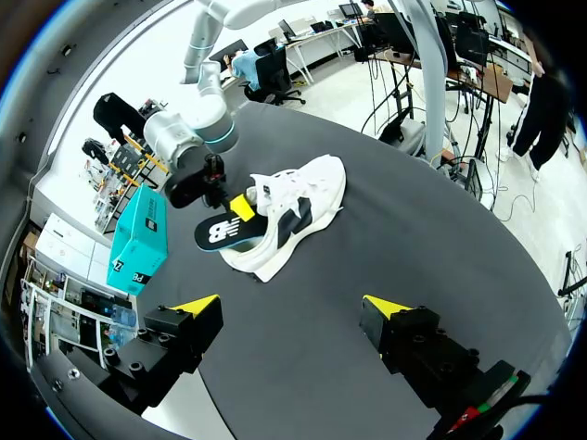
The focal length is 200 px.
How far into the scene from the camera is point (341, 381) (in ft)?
0.71

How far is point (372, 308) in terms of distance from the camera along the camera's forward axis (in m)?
0.09

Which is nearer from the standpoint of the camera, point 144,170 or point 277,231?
point 277,231

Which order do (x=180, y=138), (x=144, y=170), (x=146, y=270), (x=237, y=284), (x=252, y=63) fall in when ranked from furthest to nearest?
(x=144, y=170) > (x=252, y=63) > (x=146, y=270) > (x=237, y=284) > (x=180, y=138)

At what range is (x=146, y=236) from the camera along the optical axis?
1.739ft

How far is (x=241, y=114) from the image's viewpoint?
2.975ft

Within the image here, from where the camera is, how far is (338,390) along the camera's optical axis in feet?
0.68

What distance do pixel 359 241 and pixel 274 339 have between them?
0.23 metres

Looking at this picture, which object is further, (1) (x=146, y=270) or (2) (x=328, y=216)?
(1) (x=146, y=270)

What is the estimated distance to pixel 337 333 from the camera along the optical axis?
261 millimetres

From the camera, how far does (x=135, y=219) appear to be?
524 millimetres

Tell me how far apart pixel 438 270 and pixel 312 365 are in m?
0.25

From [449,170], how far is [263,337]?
3.643ft

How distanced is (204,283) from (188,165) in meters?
0.29

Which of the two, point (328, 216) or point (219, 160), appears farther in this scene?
point (328, 216)

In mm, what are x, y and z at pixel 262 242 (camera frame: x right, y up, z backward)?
(-50, -36, -318)

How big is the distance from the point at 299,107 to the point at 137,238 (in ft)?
7.91

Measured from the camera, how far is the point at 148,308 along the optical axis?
498 mm

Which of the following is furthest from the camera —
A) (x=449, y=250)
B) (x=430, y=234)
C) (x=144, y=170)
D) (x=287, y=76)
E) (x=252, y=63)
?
(x=144, y=170)

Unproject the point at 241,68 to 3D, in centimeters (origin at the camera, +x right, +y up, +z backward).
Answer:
(-63.1, 187.9, -181.2)

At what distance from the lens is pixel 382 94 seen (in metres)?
1.74

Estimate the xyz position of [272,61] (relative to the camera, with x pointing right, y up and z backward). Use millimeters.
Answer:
(-237, 1804, -1675)

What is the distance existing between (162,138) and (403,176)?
499 mm
